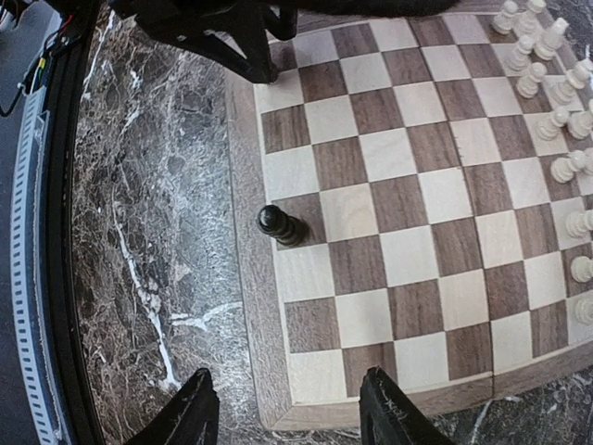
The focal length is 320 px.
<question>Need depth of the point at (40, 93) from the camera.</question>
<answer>31.2 centimetres.</answer>
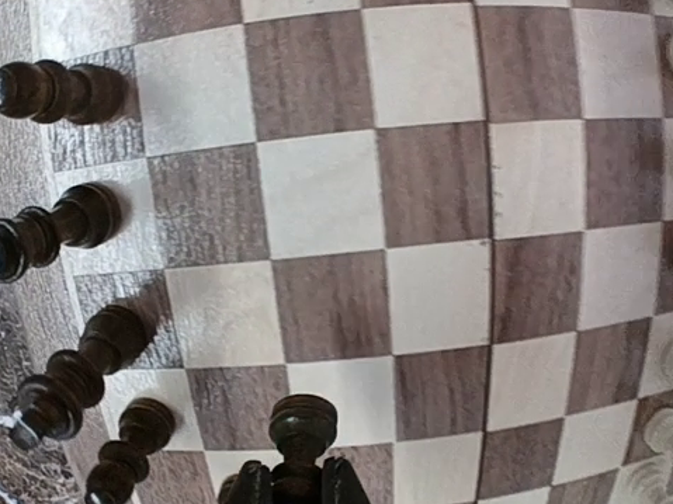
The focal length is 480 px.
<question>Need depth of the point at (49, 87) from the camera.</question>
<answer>8.4 centimetres.</answer>
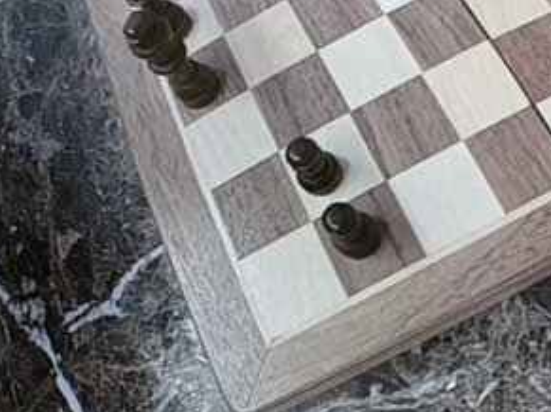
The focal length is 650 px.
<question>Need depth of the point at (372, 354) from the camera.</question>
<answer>20.8 centimetres.</answer>
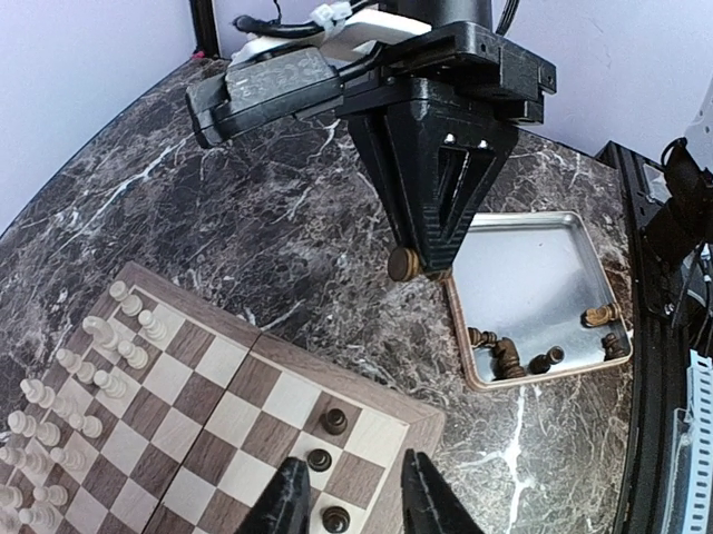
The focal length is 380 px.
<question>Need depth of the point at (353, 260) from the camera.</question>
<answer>33.7 centimetres.</answer>
